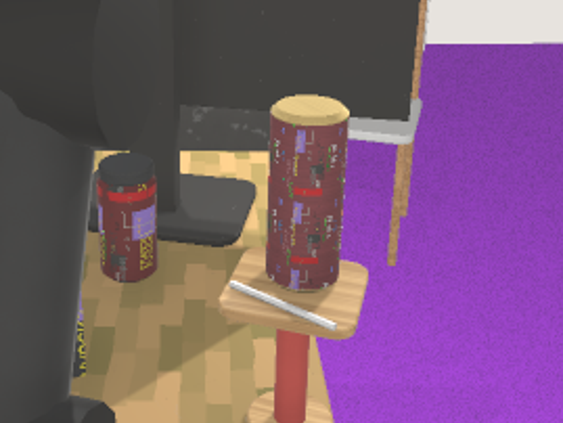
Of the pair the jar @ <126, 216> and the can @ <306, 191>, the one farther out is the jar.
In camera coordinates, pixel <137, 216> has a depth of 0.789 metres.
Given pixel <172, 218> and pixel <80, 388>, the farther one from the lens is pixel <172, 218>.
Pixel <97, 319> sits 0.765 metres from the camera.
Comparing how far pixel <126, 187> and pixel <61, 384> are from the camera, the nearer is pixel <61, 384>.
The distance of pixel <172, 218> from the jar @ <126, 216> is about 0.154 metres.
